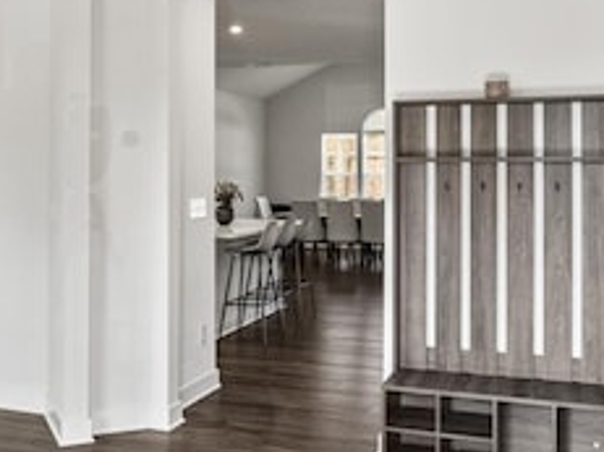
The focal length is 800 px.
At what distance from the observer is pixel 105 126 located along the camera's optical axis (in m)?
4.39

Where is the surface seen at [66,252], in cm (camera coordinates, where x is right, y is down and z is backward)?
(-125, 13, -424)

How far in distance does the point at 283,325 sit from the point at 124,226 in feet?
10.0

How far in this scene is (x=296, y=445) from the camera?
4237 millimetres

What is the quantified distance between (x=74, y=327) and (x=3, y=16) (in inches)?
76.5

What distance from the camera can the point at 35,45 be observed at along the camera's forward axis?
4642mm

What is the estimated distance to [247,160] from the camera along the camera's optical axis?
475 inches

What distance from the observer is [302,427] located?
14.8ft

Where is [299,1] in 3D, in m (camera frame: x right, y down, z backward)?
(-0.03, -1.93, -6.67)

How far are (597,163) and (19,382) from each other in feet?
11.4

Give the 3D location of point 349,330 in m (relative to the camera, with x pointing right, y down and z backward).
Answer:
(0.40, 0.88, -7.04)

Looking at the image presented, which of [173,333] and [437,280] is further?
[173,333]

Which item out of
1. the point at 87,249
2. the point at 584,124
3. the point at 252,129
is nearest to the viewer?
the point at 584,124

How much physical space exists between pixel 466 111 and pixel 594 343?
1.18 meters

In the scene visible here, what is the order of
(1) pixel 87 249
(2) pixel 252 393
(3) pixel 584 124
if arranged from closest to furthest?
1. (3) pixel 584 124
2. (1) pixel 87 249
3. (2) pixel 252 393

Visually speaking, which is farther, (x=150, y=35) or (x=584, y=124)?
(x=150, y=35)

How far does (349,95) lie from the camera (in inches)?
482

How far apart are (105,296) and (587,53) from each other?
9.17ft

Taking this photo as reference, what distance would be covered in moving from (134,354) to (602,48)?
2883mm

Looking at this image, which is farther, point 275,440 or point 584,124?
point 275,440

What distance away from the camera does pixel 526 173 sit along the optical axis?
3662mm

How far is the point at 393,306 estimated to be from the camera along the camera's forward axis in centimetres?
389

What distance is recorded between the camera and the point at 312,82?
1246cm
